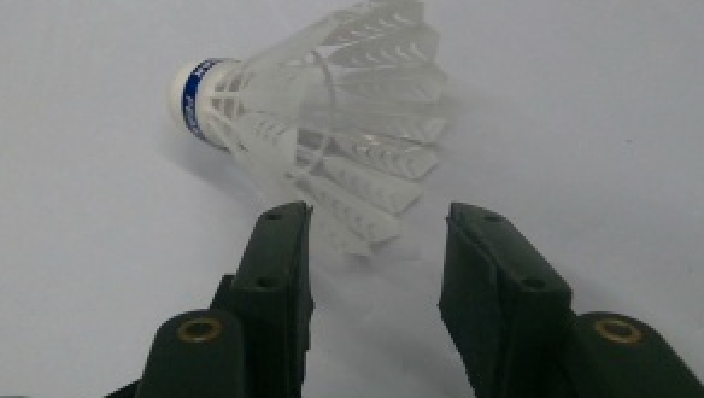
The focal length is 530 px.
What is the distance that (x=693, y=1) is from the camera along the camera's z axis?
17.0 centimetres

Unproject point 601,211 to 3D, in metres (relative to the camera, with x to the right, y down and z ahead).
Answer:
(0.067, 0.003, 0.142)

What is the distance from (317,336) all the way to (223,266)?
0.118 feet

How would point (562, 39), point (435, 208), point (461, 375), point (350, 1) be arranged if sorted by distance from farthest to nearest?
point (350, 1) > point (562, 39) > point (435, 208) > point (461, 375)

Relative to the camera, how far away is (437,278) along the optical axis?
0.460ft

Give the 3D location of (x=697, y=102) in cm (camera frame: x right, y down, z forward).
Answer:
(9.8, -2.7, 15.3)

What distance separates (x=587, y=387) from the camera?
0.063 metres

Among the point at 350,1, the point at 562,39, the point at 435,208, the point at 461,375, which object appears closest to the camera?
the point at 461,375

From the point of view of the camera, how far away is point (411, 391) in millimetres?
128

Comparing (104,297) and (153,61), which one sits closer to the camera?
(104,297)

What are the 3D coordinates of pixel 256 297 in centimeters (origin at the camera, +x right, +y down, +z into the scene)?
(-1.3, 1.4, 7.3)

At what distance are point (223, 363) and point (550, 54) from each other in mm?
147

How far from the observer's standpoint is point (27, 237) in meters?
0.169

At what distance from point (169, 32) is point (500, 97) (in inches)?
4.95

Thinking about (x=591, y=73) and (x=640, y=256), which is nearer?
(x=640, y=256)

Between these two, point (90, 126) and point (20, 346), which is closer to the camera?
point (20, 346)

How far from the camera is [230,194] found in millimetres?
163

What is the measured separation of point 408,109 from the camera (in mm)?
164

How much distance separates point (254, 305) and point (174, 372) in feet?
0.049

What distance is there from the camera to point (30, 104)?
0.197 metres

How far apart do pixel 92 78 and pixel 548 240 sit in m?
0.171

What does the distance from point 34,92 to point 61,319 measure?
9.7 cm

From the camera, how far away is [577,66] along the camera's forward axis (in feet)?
0.541
